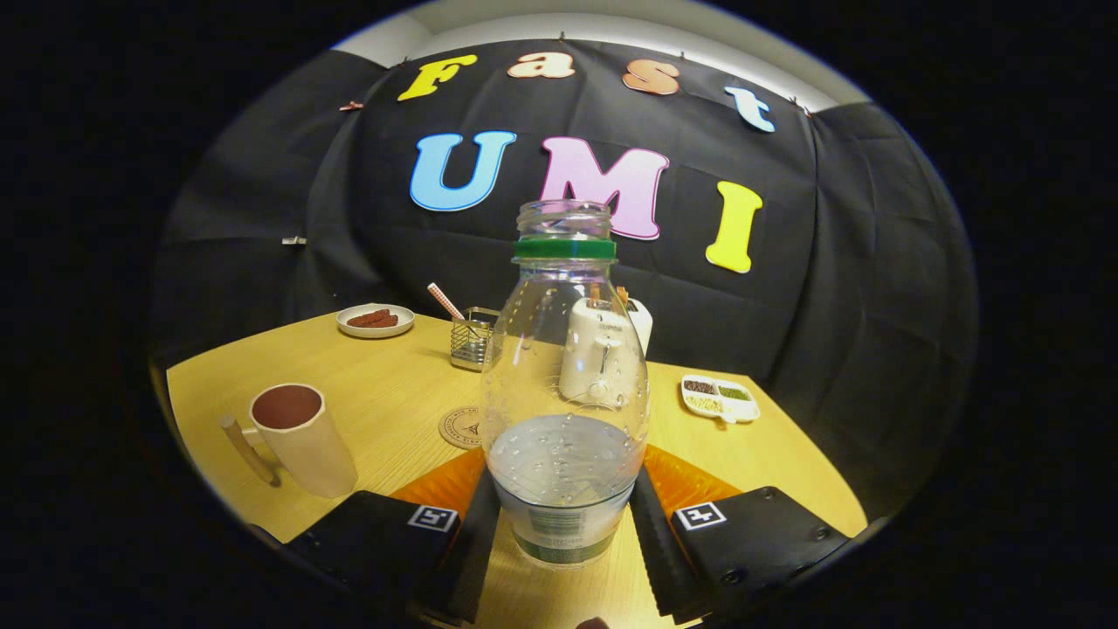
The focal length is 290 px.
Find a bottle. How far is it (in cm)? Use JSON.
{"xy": [564, 372], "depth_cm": 8.4}
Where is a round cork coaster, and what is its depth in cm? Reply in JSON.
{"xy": [459, 425], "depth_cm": 29.8}
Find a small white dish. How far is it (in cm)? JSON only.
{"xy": [394, 308], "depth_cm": 67.7}
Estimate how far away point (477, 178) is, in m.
0.664
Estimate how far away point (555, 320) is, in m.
0.085
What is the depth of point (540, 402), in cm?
8.5
